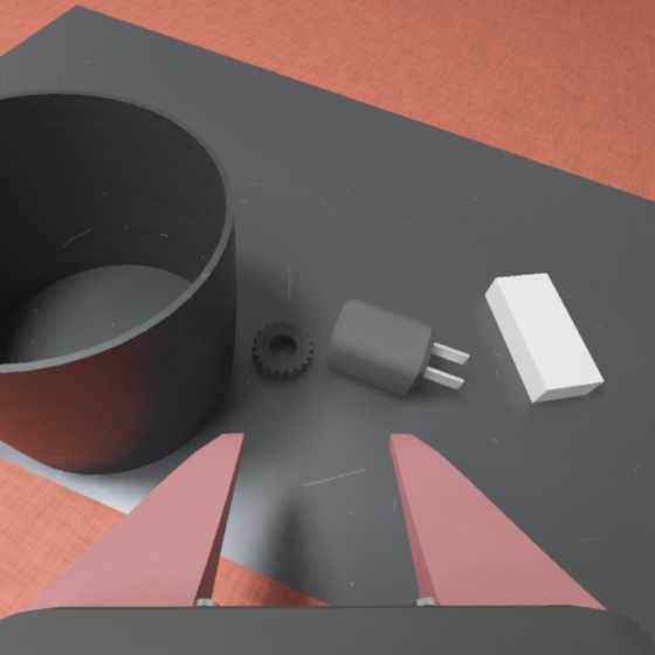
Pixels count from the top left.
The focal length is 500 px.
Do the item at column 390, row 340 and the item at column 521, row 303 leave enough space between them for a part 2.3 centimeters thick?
Yep.
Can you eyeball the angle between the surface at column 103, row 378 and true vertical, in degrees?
About 0°.
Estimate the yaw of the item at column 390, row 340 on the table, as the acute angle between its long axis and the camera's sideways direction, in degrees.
About 20°.
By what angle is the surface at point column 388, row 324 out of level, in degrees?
About 1°.
